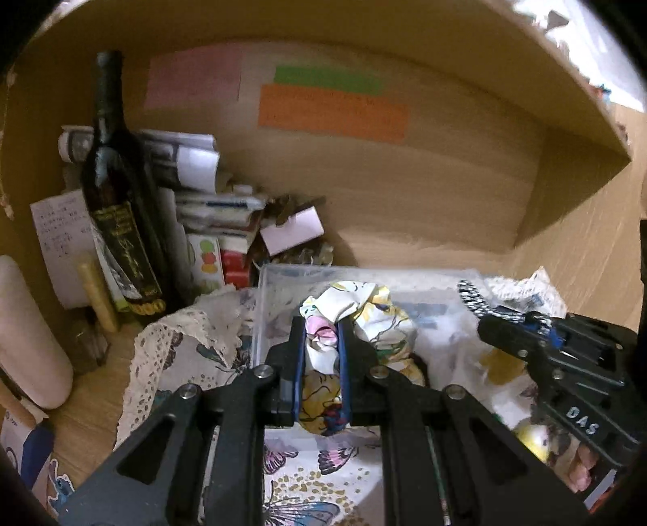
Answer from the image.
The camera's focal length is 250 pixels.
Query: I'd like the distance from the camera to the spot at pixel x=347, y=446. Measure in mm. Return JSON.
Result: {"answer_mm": 157}
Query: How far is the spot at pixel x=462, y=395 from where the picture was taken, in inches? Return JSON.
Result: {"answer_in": 2.4}
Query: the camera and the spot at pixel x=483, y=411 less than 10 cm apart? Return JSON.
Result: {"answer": true}
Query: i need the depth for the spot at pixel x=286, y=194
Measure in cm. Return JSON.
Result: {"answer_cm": 34.2}
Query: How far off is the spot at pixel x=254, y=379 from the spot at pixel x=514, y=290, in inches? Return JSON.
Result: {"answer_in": 18.5}
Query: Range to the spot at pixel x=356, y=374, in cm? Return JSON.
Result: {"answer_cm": 7.8}
